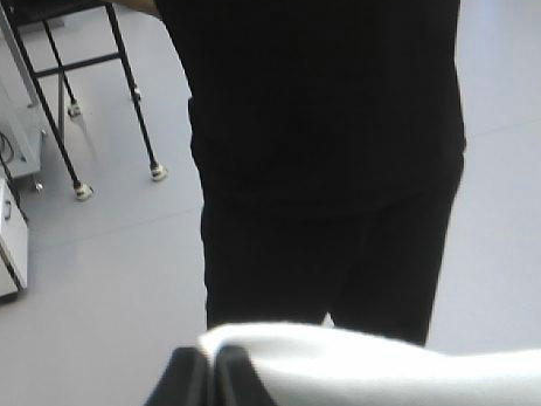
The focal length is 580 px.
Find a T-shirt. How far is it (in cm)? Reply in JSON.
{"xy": [324, 83], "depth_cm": 55.0}
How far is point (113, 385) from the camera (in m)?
1.612
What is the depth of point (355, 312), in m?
0.827
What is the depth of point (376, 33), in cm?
52.8
